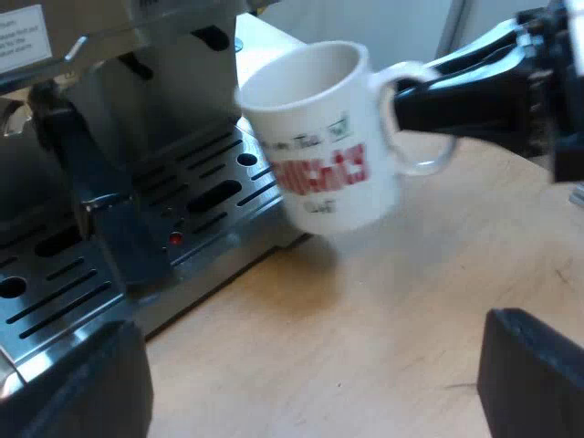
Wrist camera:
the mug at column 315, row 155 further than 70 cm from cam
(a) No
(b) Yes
(a)
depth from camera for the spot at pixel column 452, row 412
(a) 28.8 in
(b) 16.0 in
(b)
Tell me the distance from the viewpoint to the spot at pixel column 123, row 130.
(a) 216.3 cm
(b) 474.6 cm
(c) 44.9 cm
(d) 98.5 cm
(c)
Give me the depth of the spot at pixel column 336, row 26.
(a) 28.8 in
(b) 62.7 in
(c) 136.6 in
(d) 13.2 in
(b)
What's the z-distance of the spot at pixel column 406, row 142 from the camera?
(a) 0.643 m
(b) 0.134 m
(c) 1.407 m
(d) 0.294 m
(a)
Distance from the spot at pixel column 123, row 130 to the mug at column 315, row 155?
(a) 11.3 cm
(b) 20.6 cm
(b)
